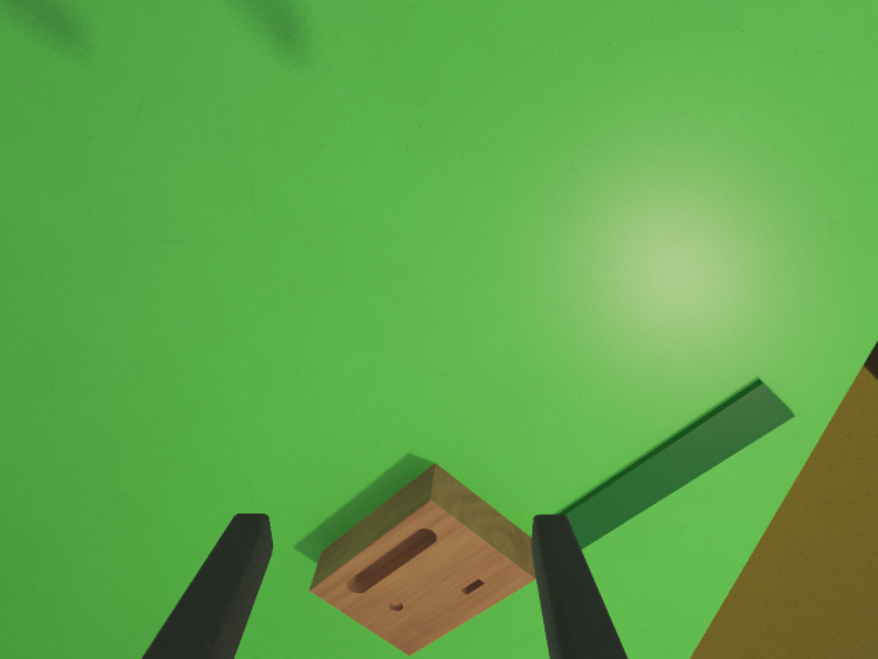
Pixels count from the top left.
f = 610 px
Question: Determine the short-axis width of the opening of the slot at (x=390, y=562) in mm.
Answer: 12 mm.

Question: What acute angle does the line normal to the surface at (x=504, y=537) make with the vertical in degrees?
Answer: 90°.

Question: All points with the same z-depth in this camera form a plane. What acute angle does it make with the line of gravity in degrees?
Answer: 61°.

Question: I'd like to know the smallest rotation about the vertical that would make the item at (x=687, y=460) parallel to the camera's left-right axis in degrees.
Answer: 48°.

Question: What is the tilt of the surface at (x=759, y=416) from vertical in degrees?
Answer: 90°.

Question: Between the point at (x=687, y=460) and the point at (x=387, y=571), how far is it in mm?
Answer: 162 mm.

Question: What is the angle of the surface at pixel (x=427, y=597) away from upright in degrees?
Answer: 90°.

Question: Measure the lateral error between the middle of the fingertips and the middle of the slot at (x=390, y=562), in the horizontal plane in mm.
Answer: 159 mm.

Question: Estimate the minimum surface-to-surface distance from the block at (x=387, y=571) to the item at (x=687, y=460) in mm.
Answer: 6 mm.

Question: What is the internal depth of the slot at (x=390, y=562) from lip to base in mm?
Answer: 10 mm.

